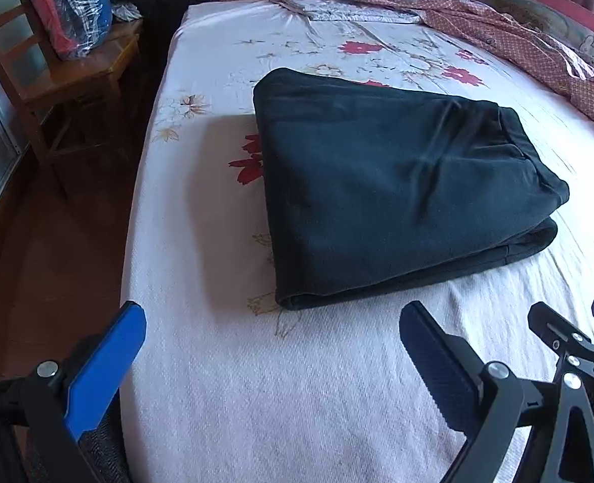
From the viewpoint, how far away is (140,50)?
3.113 feet

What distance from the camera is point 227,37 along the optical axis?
0.619 m

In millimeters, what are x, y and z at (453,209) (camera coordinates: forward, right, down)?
(222, 123, -23)

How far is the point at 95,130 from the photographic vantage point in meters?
1.006

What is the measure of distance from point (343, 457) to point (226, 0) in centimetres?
144.3

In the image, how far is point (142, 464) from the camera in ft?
0.468

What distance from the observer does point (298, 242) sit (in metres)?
0.209

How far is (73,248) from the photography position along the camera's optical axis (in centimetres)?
91.5

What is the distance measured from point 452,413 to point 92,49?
128.3cm

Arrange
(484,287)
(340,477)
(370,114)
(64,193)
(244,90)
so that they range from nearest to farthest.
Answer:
(340,477)
(484,287)
(370,114)
(244,90)
(64,193)

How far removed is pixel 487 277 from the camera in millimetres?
241

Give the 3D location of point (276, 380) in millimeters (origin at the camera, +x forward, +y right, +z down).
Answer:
(188, -12, 90)

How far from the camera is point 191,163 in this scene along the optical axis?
31.2 centimetres

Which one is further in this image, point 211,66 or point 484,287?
point 211,66

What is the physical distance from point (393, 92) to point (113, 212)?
1078 mm

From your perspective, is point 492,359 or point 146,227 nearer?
point 492,359

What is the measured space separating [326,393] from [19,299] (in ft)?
3.781

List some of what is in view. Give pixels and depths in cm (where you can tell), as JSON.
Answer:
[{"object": "rumpled patterned quilt", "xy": [521, 32]}, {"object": "pale floral bedsheet", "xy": [221, 385], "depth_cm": 18.3}, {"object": "wooden chair", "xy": [40, 73]}, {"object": "dark folded pants", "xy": [397, 189], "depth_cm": 23.4}, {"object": "bed", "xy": [271, 436], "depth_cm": 16.6}]
